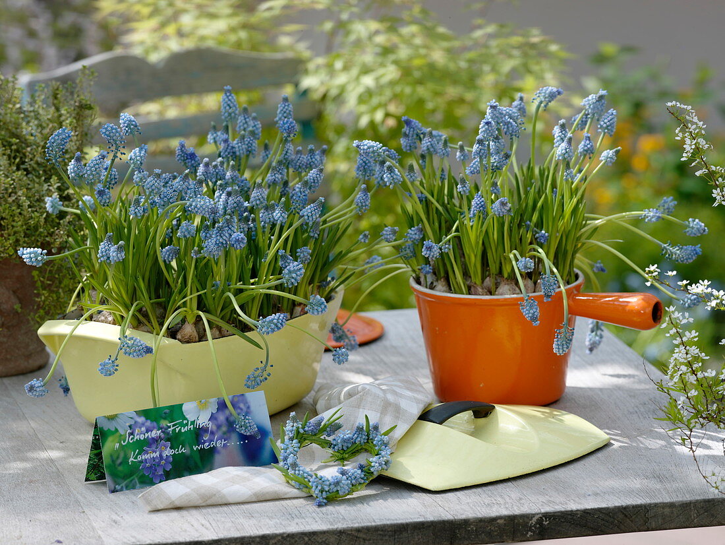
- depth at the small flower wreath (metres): 1.18
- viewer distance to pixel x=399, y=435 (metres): 1.19
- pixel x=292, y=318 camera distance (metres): 1.29
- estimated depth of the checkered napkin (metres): 1.15
